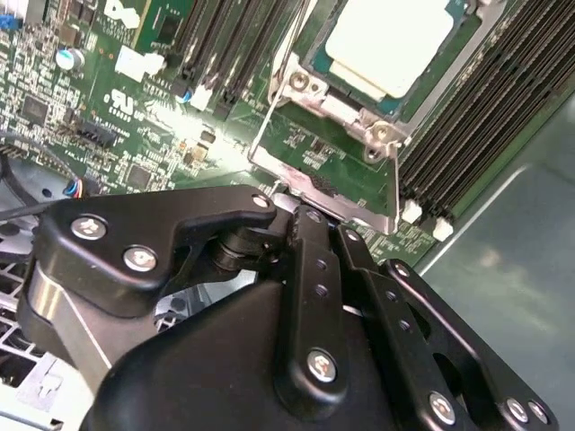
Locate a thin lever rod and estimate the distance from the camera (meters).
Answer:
[285,63], 0.160 meters

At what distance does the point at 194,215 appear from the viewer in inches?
3.60

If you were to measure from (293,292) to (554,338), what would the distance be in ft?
0.686

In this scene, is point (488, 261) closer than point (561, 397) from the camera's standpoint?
Yes

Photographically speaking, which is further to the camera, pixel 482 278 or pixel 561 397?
pixel 561 397

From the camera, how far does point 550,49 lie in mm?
156

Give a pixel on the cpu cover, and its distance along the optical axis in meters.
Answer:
[390,185], 0.184 meters

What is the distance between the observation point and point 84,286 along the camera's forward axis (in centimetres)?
6.5

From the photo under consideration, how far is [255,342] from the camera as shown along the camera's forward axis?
6.8 centimetres

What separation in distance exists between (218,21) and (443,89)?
0.106 meters

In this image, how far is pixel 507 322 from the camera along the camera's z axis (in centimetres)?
19.9

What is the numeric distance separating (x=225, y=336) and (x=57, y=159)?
0.567ft

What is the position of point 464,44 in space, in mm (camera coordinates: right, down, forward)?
(79, -75, 156)

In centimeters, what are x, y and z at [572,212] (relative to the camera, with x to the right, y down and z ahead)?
(11.6, -0.1, 14.2)

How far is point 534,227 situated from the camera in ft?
0.512

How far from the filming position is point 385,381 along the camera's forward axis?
0.243 feet

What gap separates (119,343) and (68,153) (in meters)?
0.161

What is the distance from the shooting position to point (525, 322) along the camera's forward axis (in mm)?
201

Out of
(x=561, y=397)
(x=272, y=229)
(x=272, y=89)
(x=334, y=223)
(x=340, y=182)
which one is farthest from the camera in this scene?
(x=561, y=397)
